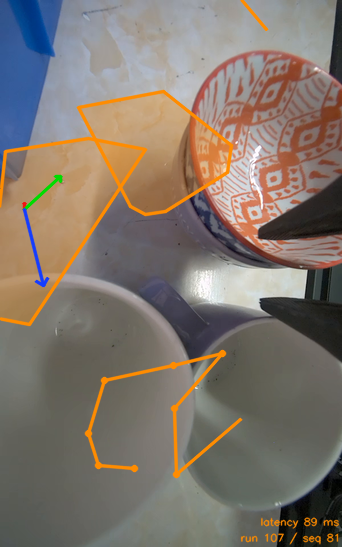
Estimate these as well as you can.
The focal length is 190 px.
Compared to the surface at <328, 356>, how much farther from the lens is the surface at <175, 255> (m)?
Around 0.065 metres deeper.
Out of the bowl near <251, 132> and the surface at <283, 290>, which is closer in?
That would be the bowl near <251, 132>.
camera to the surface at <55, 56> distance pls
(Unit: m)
That's 0.156 metres.
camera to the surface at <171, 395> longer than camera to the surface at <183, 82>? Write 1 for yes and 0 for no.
0
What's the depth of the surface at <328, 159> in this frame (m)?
Looks like 0.131 metres.
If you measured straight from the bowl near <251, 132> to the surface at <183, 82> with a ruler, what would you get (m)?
Just about 0.098 metres.
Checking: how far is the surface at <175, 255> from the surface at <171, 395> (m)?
The distance is about 0.116 metres.
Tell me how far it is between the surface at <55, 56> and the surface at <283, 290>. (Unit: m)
Approximately 0.275 metres.
